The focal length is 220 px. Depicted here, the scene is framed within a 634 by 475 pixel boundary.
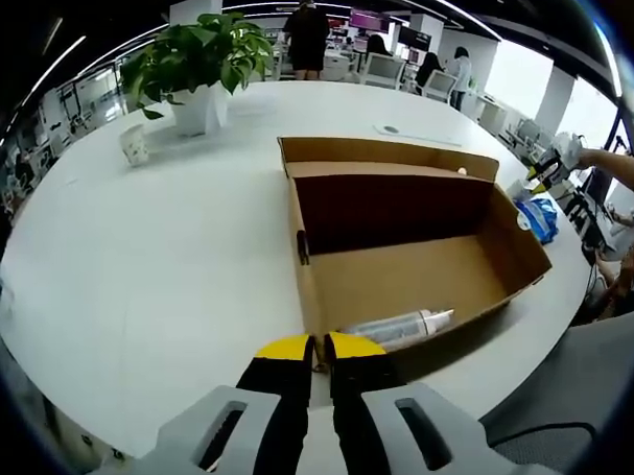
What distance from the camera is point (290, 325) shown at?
200 mm

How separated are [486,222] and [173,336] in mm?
436

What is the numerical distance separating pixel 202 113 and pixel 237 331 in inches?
18.24

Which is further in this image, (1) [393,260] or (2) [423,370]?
(1) [393,260]

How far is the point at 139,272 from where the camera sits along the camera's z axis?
21.4 cm

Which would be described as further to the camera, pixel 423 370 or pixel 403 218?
pixel 403 218

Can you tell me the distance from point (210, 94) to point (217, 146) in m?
0.13

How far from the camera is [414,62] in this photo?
2632 mm

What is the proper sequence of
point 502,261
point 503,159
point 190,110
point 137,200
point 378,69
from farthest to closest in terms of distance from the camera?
1. point 378,69
2. point 503,159
3. point 190,110
4. point 137,200
5. point 502,261

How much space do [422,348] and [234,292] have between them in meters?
0.20

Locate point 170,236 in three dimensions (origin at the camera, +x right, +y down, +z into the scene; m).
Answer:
(-0.199, -0.001, 0.254)

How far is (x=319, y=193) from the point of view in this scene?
0.675 feet

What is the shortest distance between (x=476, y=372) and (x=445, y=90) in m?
3.29

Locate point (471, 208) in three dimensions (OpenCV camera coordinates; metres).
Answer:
(0.227, -0.043, 0.266)

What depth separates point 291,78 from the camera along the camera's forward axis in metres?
2.30

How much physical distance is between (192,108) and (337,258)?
45.3cm

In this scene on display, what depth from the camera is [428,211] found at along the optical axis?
25.4 centimetres

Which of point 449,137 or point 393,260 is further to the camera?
point 449,137

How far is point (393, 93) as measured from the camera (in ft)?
2.76

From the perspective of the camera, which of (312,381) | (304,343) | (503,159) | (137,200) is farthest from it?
(503,159)

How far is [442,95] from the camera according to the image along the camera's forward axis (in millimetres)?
2203

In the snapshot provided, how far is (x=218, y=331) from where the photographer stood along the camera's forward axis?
0.618 feet

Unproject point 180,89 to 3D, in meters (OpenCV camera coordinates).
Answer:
(-0.280, -0.300, 0.308)
